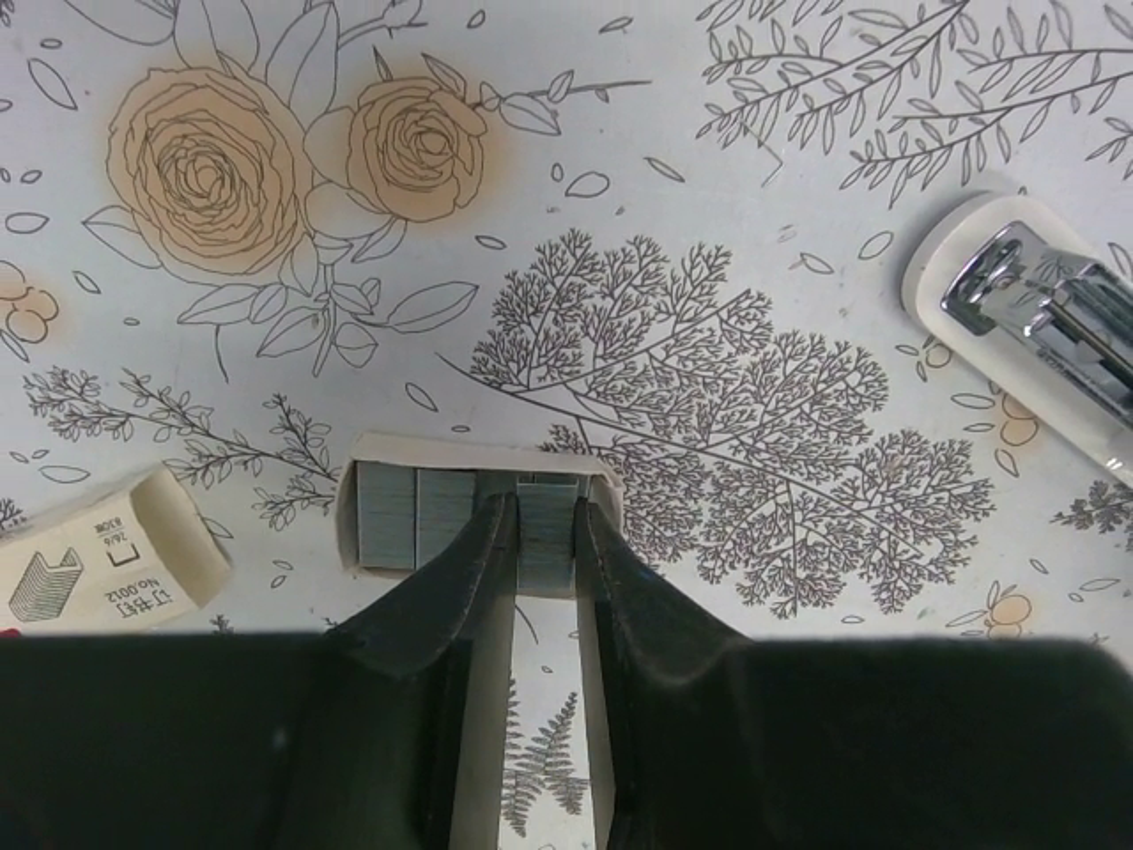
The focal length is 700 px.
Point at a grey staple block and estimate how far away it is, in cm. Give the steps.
Pixel: (386, 487)
Endpoints: (385, 464), (385, 567)
Apparent size = 567 - 464 = 103 px
Real size ≈ 2.4 cm
Distance from the camera = focal length × real size / apparent size = 700 × 2.4 / 103 = 16.3 cm
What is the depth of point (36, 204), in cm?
13.6
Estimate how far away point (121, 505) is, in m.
0.14
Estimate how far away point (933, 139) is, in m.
0.13
